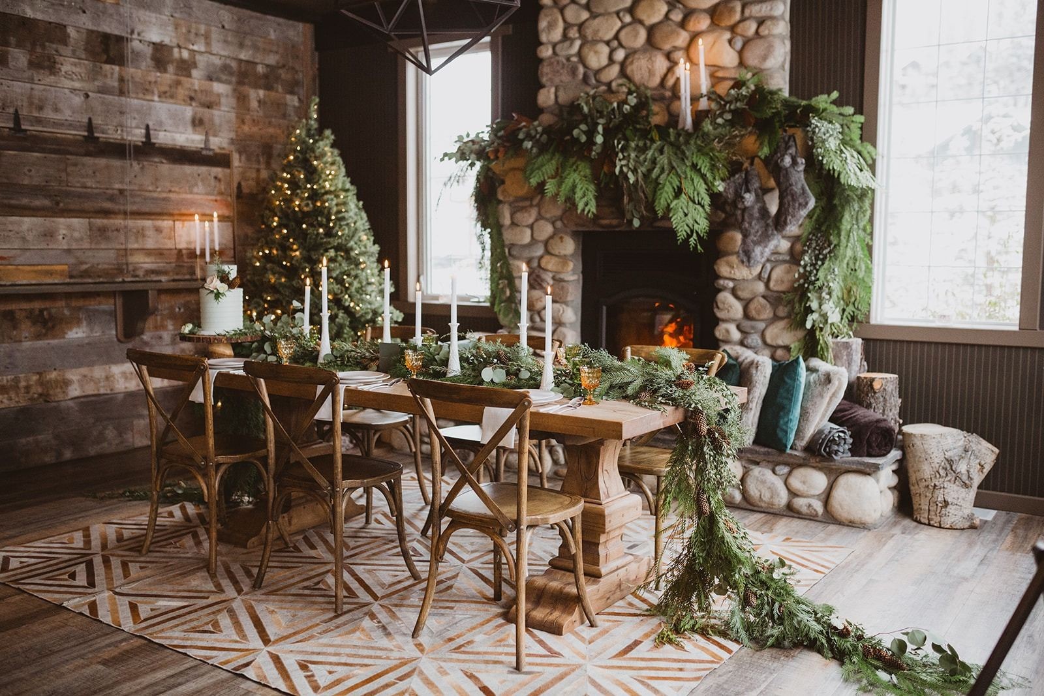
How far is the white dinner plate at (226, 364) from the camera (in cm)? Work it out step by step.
Opposite edges: (207, 362), (244, 362)
True span ≈ 16.4 cm
Span in pixels = 244 - 207 = 37 px
Focal length ≈ 900 px
Depth = focal length · true span / span in pixels = 900 · 16.4 / 37 = 398.9 cm
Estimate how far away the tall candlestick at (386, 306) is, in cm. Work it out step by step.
Opposite edges: (386, 259), (386, 343)
True span ≈ 36.9 cm
Span in pixels = 343 - 259 = 84 px
Depth = focal length · true span / span in pixels = 900 · 36.9 / 84 = 395.4 cm
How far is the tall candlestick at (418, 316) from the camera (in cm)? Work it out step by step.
Opposite edges: (417, 277), (417, 346)
True span ≈ 30.1 cm
Span in pixels = 346 - 277 = 69 px
Depth = focal length · true span / span in pixels = 900 · 30.1 / 69 = 392.6 cm
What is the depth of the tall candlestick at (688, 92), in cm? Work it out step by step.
Opposite edges: (686, 62), (689, 131)
True span ≈ 38.8 cm
Span in pixels = √((689 - 686)² + (131 - 62)²) = 69 px
Depth = focal length · true span / span in pixels = 900 · 38.8 / 69 = 506.1 cm
